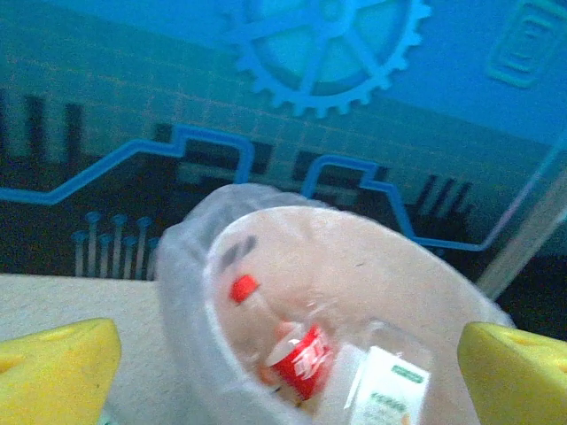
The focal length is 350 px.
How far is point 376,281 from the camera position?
38.8 cm

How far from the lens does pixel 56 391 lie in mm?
71

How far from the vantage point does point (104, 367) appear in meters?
0.088

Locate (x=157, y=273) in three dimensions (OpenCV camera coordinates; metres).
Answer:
(-0.084, 0.041, 0.229)

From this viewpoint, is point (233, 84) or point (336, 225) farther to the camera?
point (233, 84)

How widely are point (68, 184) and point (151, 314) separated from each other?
0.234 metres

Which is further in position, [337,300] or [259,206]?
[337,300]

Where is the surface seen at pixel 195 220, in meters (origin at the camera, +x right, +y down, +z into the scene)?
(-0.068, 0.007, 0.265)

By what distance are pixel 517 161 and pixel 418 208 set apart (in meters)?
0.212

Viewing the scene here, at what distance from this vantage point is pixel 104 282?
1.904 feet

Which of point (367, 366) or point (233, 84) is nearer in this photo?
point (367, 366)

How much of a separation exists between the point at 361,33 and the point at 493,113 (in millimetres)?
293

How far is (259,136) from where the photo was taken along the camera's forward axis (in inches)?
20.36

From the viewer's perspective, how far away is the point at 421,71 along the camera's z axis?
1.702 ft

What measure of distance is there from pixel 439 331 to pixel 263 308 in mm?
176

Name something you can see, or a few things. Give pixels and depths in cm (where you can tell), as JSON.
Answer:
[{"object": "clear liner", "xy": [178, 266]}, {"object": "white-labelled bottle", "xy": [388, 390], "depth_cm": 27.5}, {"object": "red-capped bottle", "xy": [298, 354], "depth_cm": 31.8}]

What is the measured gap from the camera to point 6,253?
1.708 feet

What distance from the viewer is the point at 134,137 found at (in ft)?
1.554
